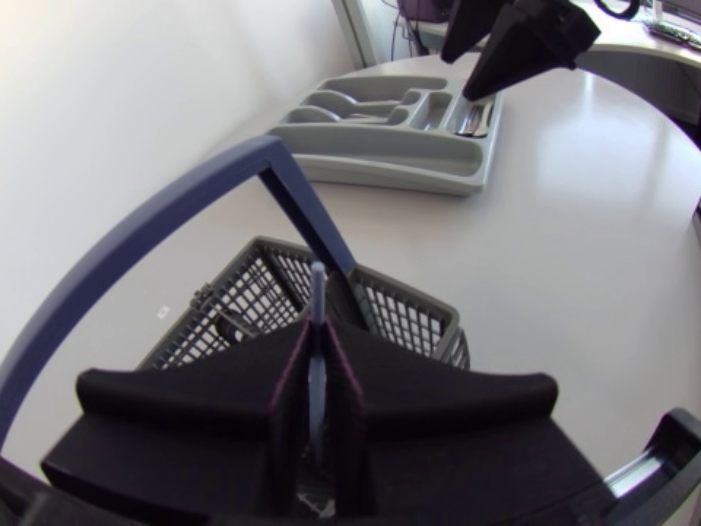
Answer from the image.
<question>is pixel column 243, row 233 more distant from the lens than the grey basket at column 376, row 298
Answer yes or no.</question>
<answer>Yes.</answer>
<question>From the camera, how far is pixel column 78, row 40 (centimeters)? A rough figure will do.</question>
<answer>34</answer>
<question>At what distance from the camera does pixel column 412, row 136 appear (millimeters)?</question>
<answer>404</answer>
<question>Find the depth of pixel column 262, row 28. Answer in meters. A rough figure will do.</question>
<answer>0.72</answer>
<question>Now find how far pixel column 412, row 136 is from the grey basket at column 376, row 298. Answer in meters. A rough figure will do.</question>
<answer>0.29</answer>
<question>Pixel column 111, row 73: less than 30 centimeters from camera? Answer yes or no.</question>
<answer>No.</answer>
